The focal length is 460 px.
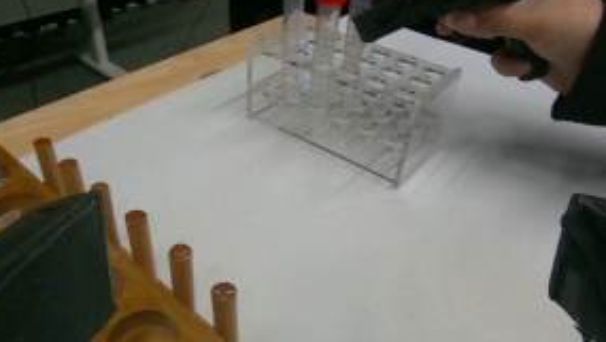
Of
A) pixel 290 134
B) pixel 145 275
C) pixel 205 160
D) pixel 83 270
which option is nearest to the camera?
pixel 83 270

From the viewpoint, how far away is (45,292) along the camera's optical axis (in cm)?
6.6

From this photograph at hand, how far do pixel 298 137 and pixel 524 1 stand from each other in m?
0.193

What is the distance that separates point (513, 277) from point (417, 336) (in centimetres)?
8.5

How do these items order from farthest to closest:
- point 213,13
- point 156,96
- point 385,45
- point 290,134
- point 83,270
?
point 213,13, point 385,45, point 156,96, point 290,134, point 83,270

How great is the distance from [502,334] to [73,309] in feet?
0.817

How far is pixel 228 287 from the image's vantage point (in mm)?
180

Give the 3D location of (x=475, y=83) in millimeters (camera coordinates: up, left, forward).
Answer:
(95, -188, 515)

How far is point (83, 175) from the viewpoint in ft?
1.122

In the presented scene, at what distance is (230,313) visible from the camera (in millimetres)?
181

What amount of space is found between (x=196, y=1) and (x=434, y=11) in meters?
2.417

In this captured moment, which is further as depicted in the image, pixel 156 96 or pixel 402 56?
pixel 156 96

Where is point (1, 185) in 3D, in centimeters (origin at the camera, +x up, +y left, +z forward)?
(-0.7, 13.5, 20.0)

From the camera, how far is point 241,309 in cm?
26.0

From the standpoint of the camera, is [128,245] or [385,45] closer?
[128,245]

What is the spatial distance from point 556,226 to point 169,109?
0.334 metres

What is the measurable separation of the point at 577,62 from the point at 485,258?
0.156 metres

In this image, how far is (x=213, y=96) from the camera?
1.486 ft

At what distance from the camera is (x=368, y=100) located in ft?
1.114

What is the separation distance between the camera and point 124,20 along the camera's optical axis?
224.6cm

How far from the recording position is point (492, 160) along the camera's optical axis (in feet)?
1.312

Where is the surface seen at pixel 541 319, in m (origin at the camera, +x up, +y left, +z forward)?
(-0.087, -0.139, 0.269)

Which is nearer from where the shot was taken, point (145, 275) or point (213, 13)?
point (145, 275)
